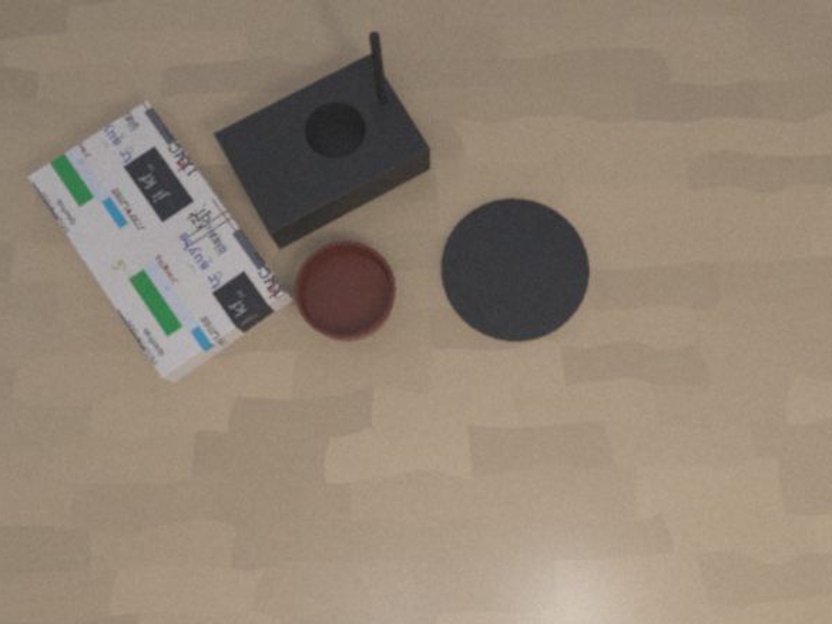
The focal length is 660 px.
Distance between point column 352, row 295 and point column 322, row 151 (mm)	96
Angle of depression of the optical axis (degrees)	76
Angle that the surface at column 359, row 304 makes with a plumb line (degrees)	90
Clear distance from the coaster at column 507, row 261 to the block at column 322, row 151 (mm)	39
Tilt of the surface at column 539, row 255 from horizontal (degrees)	0
